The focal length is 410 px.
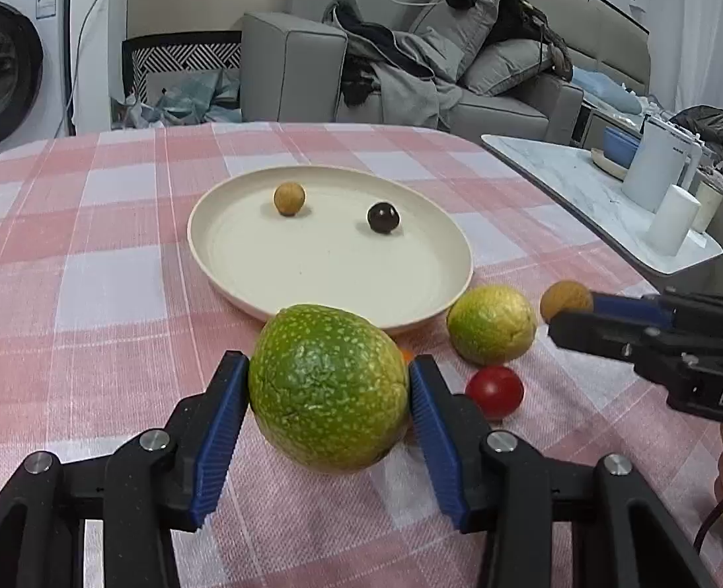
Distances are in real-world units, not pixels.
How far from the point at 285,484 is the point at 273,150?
0.359m

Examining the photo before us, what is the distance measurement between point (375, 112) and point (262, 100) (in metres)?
0.388

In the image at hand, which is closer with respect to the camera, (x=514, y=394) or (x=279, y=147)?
(x=514, y=394)

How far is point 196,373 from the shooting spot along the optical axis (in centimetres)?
19.3

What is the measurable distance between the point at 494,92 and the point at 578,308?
1.614 metres

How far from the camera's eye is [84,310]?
0.202 m

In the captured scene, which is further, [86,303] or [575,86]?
[575,86]

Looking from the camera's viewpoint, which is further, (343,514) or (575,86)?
(575,86)

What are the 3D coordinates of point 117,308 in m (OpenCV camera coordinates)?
(-0.144, 0.011, 0.211)

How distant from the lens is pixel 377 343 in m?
0.111

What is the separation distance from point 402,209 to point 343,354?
0.829ft

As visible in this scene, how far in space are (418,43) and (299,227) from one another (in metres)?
1.229

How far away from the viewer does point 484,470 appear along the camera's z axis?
0.078 meters

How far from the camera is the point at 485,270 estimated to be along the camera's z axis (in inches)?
12.39

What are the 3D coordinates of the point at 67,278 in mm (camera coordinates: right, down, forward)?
(-192, -6, 217)

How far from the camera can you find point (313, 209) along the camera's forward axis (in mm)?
330

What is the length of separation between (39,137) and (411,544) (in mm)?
1376

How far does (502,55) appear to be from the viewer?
1401 mm

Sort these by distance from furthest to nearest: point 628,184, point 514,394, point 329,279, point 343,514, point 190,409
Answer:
1. point 628,184
2. point 329,279
3. point 514,394
4. point 343,514
5. point 190,409

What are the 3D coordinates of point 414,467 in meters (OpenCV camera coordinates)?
(0.026, 0.081, 0.178)

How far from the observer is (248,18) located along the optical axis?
4.219 feet

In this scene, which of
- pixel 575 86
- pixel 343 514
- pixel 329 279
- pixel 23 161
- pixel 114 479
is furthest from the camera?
pixel 575 86

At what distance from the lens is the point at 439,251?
11.96 inches
